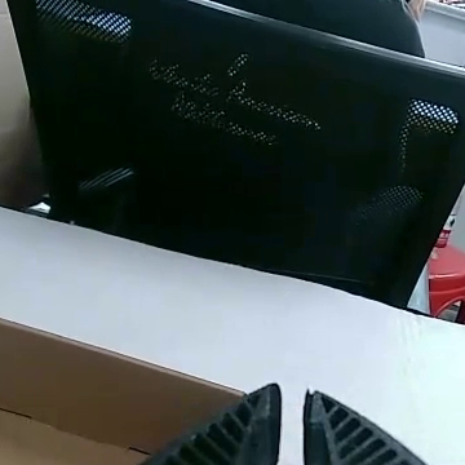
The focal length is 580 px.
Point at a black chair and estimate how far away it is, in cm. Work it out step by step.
Position in the image: (253, 167)
Opposite edges: (29, 84), (457, 194)
Apparent size = √((457 − 29)² + (194 − 84)²) = 442 px
Actual size ≈ 42.1 cm
Distance from the camera = focal length × actual size ÷ apparent size = 580 × 42.1 ÷ 442 = 55.2 cm
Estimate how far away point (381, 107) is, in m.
0.514
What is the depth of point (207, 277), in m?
0.461
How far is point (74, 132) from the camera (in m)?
0.586
